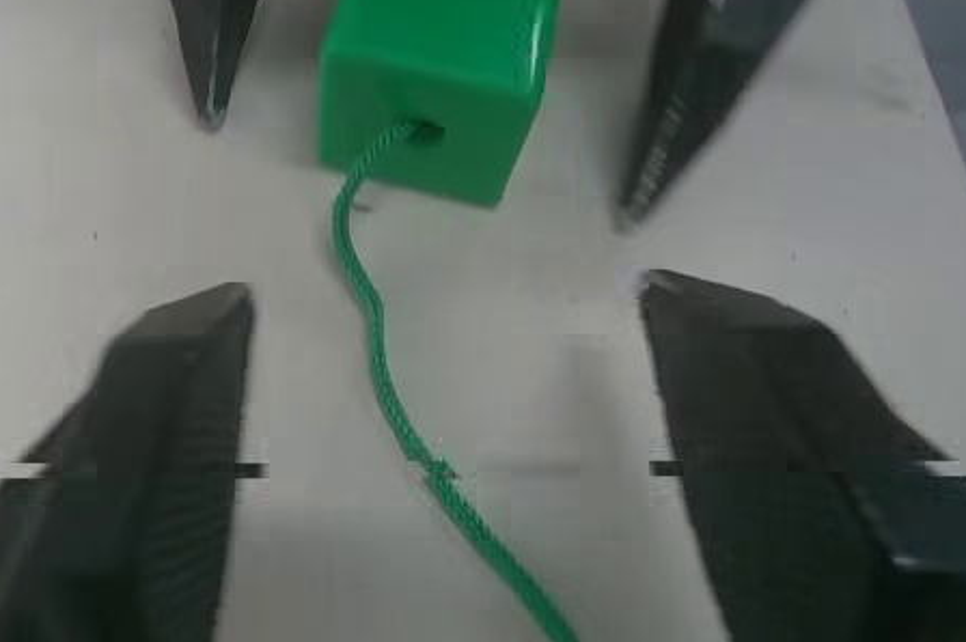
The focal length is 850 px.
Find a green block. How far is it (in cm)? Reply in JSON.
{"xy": [443, 31], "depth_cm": 10.8}
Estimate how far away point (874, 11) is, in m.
0.154
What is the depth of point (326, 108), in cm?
11.4
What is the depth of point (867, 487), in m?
0.060
